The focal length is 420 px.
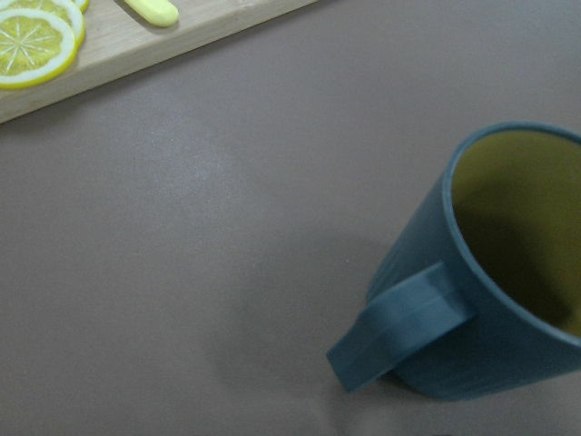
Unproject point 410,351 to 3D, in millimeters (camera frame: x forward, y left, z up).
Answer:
(124, -35, -38)

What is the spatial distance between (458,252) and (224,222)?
0.131 meters

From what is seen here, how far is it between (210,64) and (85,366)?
199 millimetres

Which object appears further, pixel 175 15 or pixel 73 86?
pixel 175 15

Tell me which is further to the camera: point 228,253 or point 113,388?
point 228,253

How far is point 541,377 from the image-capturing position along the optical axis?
0.453ft

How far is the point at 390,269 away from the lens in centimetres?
17.8

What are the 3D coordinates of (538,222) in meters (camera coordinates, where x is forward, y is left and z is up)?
(0.185, -0.109, -0.001)

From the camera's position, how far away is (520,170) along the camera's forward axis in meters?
0.172

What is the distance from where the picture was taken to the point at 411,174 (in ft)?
0.842

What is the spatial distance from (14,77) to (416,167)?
0.761 feet

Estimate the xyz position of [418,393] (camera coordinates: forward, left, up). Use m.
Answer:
(0.191, -0.057, -0.078)

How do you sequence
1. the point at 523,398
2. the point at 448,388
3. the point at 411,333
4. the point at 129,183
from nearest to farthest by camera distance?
the point at 411,333
the point at 448,388
the point at 523,398
the point at 129,183

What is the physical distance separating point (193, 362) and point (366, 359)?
0.082 m

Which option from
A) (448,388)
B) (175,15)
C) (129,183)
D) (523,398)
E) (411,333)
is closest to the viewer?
(411,333)

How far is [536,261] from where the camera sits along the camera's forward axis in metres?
0.194

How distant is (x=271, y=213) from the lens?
0.753 feet

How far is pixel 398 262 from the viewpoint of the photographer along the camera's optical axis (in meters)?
0.167

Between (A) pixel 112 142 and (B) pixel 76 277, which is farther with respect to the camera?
(A) pixel 112 142

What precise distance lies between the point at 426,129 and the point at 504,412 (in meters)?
0.172

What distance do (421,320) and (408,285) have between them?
0.42 inches

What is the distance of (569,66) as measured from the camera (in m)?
0.338

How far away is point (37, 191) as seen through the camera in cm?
21.7
